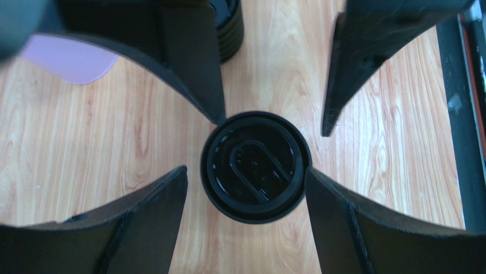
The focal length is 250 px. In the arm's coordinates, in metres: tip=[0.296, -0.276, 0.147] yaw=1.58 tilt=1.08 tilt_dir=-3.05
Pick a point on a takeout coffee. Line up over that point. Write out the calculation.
Takeout coffee: at (255, 166)
Where the gripper would land: (252, 173)
Gap right in the image ≈ 0.002 m
Gap up in the image ≈ 0.005 m
Image right, in the arm's axes = (cos(yaw), sin(yaw)) = (cos(1.58), sin(1.58)) = (-0.009, 1.000)
Image up, in the arm's axes = (-sin(yaw), cos(yaw)) = (-1.000, -0.009)
Move = gap right · image right + gap up · image up = 0.002 · (-0.009, 1.000) + 0.005 · (-1.000, -0.009) = (-0.005, 0.002) m
Goal = tip + move = (0.296, -0.276) + (-0.005, 0.002) = (0.291, -0.274) m
Length of the move = √((-0.005)² + 0.002²) = 0.005 m
Lined up already (within 0.02 m)? 0.005 < 0.02, so yes
